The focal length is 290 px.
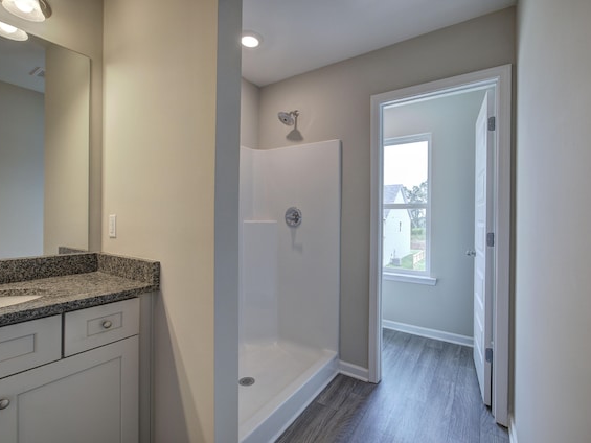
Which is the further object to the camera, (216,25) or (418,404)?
(418,404)

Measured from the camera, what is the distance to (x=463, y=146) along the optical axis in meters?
2.77

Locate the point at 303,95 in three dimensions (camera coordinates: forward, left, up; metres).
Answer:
(2.50, -0.08, 1.08)

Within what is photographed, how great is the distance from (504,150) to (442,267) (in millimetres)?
1543

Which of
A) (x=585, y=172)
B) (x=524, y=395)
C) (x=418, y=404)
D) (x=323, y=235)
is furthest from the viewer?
(x=323, y=235)

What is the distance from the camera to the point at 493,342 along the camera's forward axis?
1.76 metres

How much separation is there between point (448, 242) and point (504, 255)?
4.08ft

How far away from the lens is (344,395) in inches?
78.5

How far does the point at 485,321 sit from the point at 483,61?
1607 millimetres

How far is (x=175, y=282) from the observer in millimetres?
1274

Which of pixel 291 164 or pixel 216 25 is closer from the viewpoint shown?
pixel 216 25

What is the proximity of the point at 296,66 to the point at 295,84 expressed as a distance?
0.18 metres

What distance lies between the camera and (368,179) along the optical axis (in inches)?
84.9

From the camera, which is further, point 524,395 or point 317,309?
point 317,309

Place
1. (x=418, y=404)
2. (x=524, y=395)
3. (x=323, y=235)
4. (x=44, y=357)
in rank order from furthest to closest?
1. (x=323, y=235)
2. (x=418, y=404)
3. (x=524, y=395)
4. (x=44, y=357)

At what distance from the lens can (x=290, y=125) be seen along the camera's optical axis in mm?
2576

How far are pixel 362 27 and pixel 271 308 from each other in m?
2.29

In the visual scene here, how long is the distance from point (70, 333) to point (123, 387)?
1.12 feet

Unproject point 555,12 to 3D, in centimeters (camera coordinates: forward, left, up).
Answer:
(89, -81, 65)

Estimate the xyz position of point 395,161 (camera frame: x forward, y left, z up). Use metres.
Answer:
(3.25, -1.13, 0.68)

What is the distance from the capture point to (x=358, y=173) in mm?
2207

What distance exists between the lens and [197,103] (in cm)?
119

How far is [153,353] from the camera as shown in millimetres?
1346
